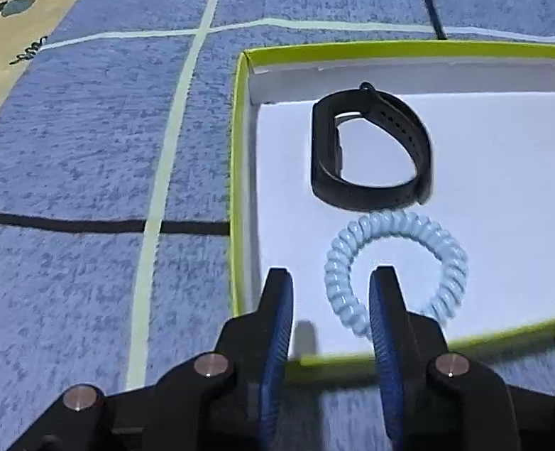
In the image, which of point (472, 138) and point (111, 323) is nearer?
point (111, 323)

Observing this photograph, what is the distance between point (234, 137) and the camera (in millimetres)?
169

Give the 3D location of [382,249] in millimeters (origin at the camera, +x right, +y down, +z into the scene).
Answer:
(41, 10, 169)

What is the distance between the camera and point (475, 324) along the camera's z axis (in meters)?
0.15

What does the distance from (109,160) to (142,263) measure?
6.5 cm

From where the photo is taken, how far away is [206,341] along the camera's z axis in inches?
6.12

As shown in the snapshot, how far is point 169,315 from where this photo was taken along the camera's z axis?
0.16m

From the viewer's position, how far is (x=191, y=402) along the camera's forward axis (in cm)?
7.2

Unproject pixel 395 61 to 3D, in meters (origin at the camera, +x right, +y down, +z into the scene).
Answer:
(0.060, -0.084, 0.208)

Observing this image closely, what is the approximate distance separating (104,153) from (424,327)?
18.0 centimetres

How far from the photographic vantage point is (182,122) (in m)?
0.22

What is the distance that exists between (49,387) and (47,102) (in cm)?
17.5

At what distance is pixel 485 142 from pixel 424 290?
0.09m

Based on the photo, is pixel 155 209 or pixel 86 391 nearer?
pixel 86 391

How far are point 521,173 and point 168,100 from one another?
191mm

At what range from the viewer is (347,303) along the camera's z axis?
15.6 cm

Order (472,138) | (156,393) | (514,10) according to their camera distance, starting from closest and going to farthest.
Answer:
(156,393) < (472,138) < (514,10)

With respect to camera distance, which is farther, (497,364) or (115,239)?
(115,239)

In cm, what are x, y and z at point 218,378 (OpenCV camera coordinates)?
(-1.1, 2.9, 7.8)

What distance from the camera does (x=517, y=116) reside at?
0.21m

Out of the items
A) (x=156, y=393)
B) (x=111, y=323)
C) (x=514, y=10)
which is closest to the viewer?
(x=156, y=393)

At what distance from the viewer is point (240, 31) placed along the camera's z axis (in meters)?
0.26

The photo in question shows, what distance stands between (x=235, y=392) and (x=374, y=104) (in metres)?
0.16
